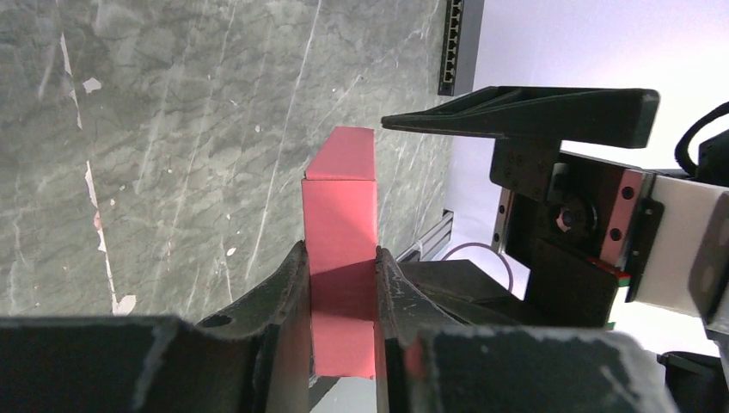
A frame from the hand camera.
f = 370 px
far object pixel <583, 309> vs pixel <301, 50> = Pixel <301, 50>
relative depth pixel <486, 258> wrt pixel <198, 295> = 52.4 centimeters
pixel <489, 20> depth estimate = 65.7 centimeters
pixel <273, 358> distance to camera = 6.8 centimeters
pixel <489, 20> distance from pixel <273, 358> = 73.2 centimeters
pixel <431, 145> z-depth = 60.2 centimeters
spatial distance pixel <301, 50> to pixel <198, 295> = 20.4 centimeters
dist pixel <583, 309> to pixel <431, 145> = 44.9 centimeters
